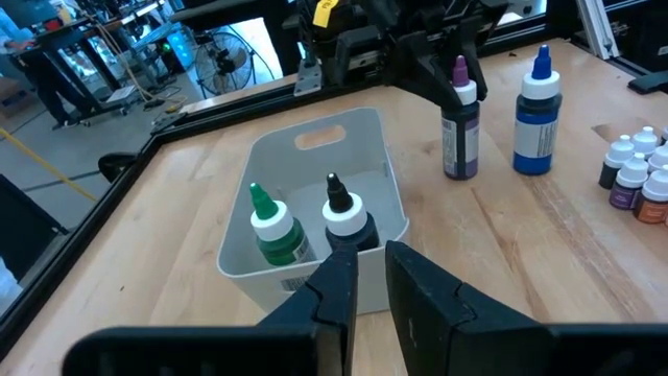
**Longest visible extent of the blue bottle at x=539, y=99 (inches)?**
4.6 in

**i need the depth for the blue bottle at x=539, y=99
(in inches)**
10.9 in

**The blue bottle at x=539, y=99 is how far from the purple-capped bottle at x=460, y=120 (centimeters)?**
6.3 cm

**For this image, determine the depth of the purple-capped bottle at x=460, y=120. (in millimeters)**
309 mm

